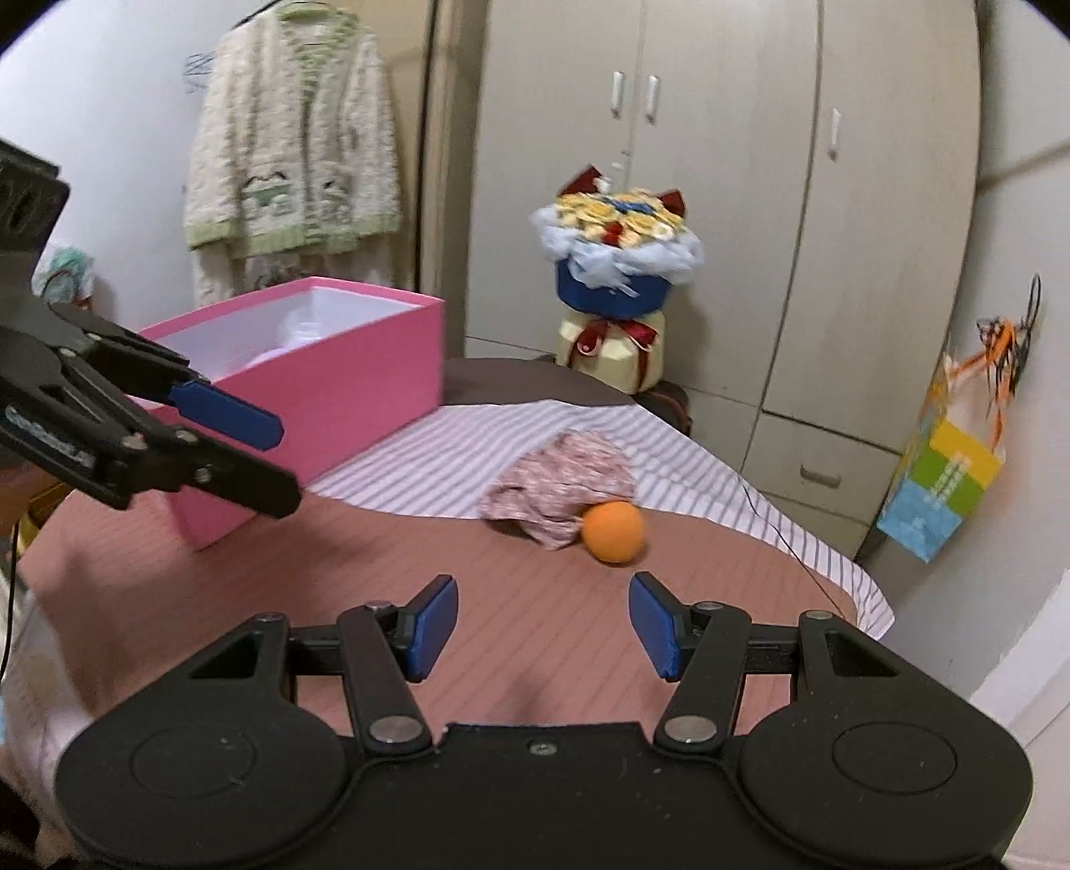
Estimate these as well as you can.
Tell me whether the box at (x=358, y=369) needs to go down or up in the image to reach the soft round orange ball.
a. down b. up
a.

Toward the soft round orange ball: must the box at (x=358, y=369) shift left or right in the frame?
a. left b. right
b.

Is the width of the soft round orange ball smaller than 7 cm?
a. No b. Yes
b.

